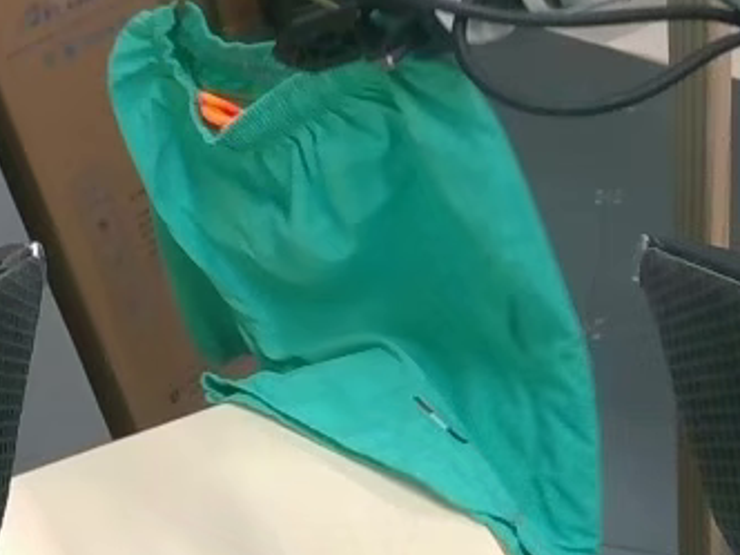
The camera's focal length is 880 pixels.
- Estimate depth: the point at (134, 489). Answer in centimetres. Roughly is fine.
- 48 cm
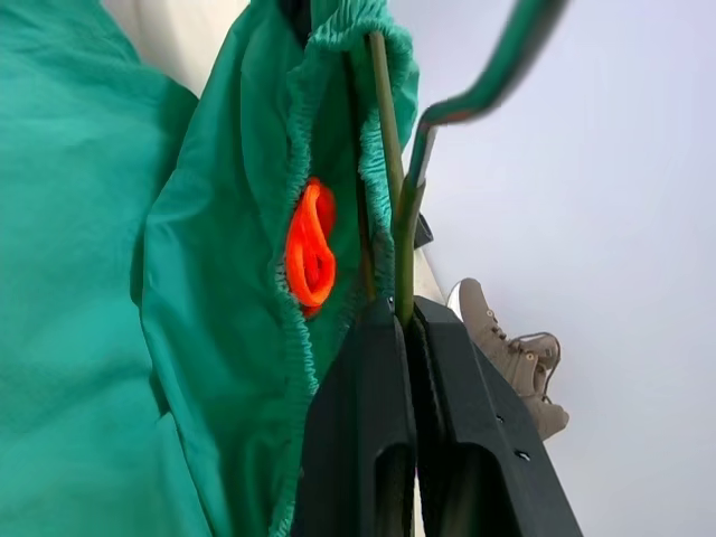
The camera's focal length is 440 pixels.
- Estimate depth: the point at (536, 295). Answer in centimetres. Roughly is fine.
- 70 cm
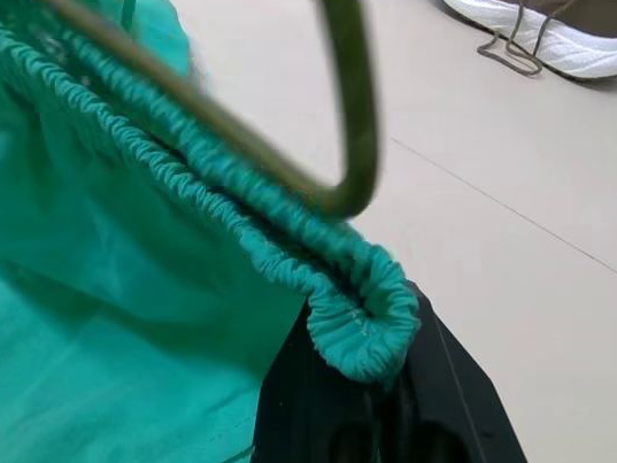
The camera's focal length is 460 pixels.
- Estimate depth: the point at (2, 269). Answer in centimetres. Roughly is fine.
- 16 cm
